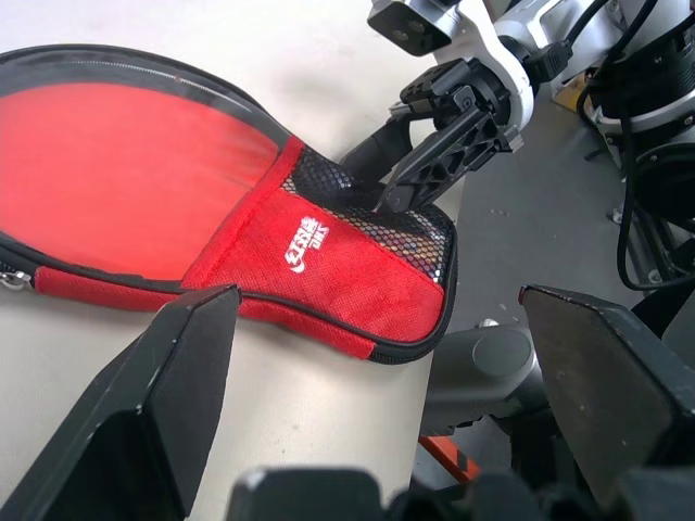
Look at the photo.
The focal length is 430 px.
camera to the spot at (73, 300) distance pls
[A] 18.7cm
[B] 7.2cm
[C] 4.5cm
[D] 11.6cm
A
How far into the scene is the spot at (403, 218), counting from the camera?
[A] 25.6cm
[B] 5.9cm
[C] 12.3cm
A
The spot at (22, 384) and the spot at (603, 473): distance?
[A] 8.8cm
[B] 19.4cm
B
Given the spot at (429, 117) and the spot at (22, 384), return the one closer to the camera.
[A] the spot at (429, 117)
[B] the spot at (22, 384)
B
what depth is the spot at (306, 321) at
[A] 10.7cm
[B] 20.4cm
B
